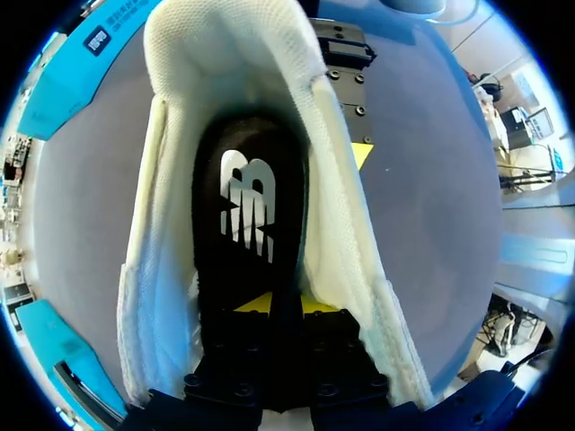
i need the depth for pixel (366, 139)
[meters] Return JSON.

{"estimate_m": 0.078}

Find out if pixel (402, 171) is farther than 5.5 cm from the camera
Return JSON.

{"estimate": true}

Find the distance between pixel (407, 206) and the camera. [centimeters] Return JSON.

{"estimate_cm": 13.6}

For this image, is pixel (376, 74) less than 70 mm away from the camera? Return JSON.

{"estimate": false}

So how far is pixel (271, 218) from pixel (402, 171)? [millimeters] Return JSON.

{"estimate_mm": 119}

